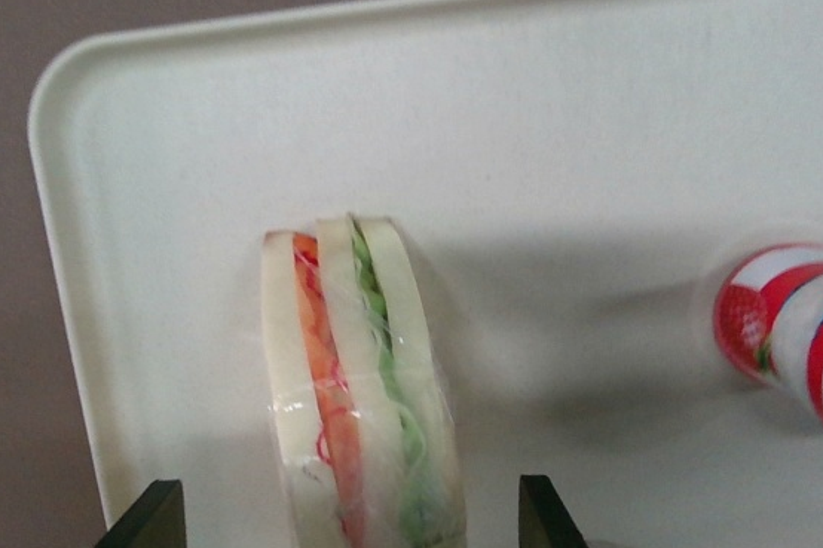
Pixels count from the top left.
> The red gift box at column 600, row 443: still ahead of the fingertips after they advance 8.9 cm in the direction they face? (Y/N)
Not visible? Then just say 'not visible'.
not visible
> Compute the lateral displacement of the sandwich at column 364, row 418 from the center of the fingertips. Report lengths in centimeters. Tell me briefly. Not visible? Then just say 'not visible'.
It's 0.6 cm to the right.
> Give the pixel coordinates of a small red-and-white cup. Not visible? Then just say 'not visible'.
column 788, row 328
> Is a cream tray in the frame? (Y/N)
Y.
